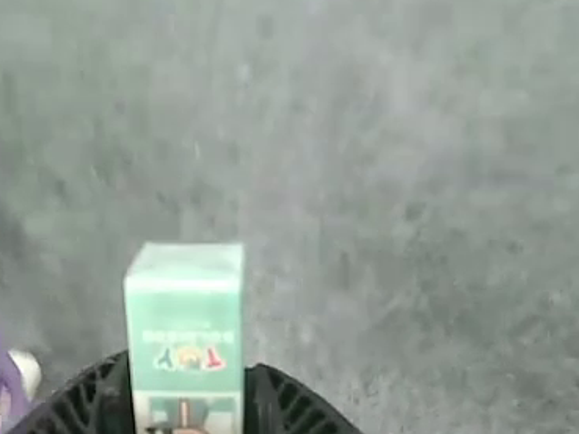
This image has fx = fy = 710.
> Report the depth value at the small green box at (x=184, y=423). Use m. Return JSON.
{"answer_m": 0.116}
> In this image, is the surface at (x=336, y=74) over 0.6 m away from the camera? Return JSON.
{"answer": false}
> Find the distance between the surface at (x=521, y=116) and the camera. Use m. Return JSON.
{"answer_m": 0.279}
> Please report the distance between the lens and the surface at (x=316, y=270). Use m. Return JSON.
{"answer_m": 0.253}
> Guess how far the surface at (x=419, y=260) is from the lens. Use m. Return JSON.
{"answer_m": 0.260}
